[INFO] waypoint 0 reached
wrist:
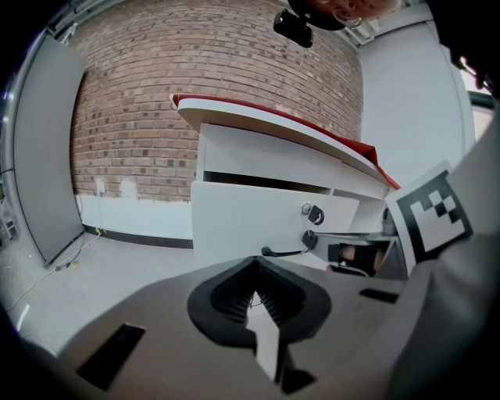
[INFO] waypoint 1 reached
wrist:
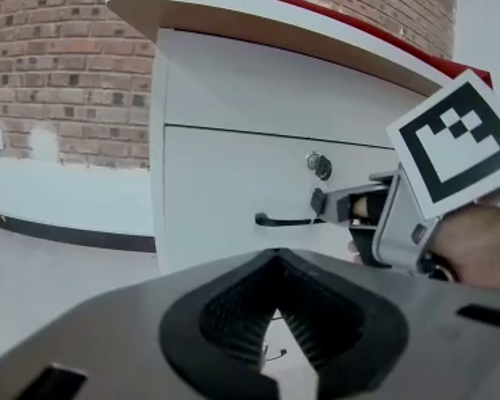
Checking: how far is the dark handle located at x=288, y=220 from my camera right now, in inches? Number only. 8.8
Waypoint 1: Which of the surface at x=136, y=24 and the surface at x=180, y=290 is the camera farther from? surface at x=136, y=24
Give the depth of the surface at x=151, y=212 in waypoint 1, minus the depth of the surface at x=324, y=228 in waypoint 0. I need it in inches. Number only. 24.1
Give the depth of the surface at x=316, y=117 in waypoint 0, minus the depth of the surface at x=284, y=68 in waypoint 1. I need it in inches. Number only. 23.7
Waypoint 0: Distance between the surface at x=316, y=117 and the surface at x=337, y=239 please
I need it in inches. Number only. 40.6
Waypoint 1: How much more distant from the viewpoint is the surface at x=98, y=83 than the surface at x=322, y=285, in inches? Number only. 18.5
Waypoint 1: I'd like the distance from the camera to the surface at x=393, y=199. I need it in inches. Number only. 4.4
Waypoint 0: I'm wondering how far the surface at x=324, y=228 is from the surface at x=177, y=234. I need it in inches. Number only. 34.9
